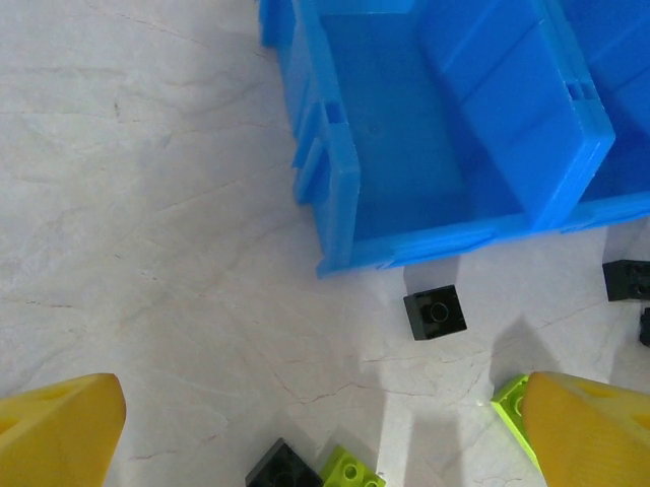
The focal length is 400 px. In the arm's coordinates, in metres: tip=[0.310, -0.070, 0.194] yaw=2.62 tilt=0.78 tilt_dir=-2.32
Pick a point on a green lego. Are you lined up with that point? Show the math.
Green lego: at (343, 471)
Going straight down, the gripper lands at: (262, 378)
Gap right in the image ≈ 0.047 m
Gap up in the image ≈ -0.052 m
Image right, in the arm's axes = (cos(yaw), sin(yaw)) = (cos(2.62), sin(2.62)) = (-0.867, 0.498)
Image up, in the arm's axes = (-sin(yaw), cos(yaw)) = (-0.498, -0.867)
Move = gap right * image right + gap up * image up = 0.047 * (-0.867, 0.498) + (-0.052) * (-0.498, -0.867) = (-0.015, 0.068) m
Target = tip + move = (0.310, -0.070) + (-0.015, 0.068) = (0.295, -0.002) m
Length of the move = sqrt((-0.015)^2 + 0.068^2) = 0.070 m
Lined up (within 0.02 m)? 0.070 >= 0.02, so no
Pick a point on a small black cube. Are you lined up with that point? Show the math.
Small black cube: at (434, 311)
Going straight down, the gripper lands at: (262, 378)
Gap right in the image ≈ 0.113 m
Gap up in the image ≈ 0.042 m
Image right, in the arm's axes = (cos(yaw), sin(yaw)) = (cos(2.62), sin(2.62)) = (-0.867, 0.498)
Image up, in the arm's axes = (-sin(yaw), cos(yaw)) = (-0.498, -0.867)
Move = gap right * image right + gap up * image up = 0.113 * (-0.867, 0.498) + 0.042 * (-0.498, -0.867) = (-0.119, 0.020) m
Target = tip + move = (0.310, -0.070) + (-0.119, 0.020) = (0.191, -0.050) m
Length of the move = sqrt((-0.119)^2 + 0.020^2) = 0.121 m
Lined up (within 0.02 m)? 0.121 >= 0.02, so no
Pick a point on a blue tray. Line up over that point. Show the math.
Blue tray: at (452, 127)
Going straight down, the gripper lands at: (262, 378)
Gap right in the image ≈ 0.145 m
Gap up in the image ≈ 0.192 m
Image right, in the arm's axes = (cos(yaw), sin(yaw)) = (cos(2.62), sin(2.62)) = (-0.867, 0.498)
Image up, in the arm's axes = (-sin(yaw), cos(yaw)) = (-0.498, -0.867)
Move = gap right * image right + gap up * image up = 0.145 * (-0.867, 0.498) + 0.192 * (-0.498, -0.867) = (-0.221, -0.094) m
Target = tip + move = (0.310, -0.070) + (-0.221, -0.094) = (0.089, -0.164) m
Length of the move = sqrt((-0.221)^2 + (-0.094)^2) = 0.240 m
Lined up already (within 0.02 m)? 0.240 >= 0.02, so no
